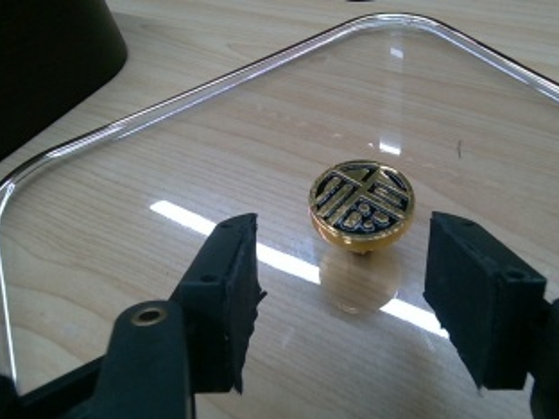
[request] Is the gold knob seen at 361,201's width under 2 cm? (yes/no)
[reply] no
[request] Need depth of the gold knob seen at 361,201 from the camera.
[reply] 12.0 cm
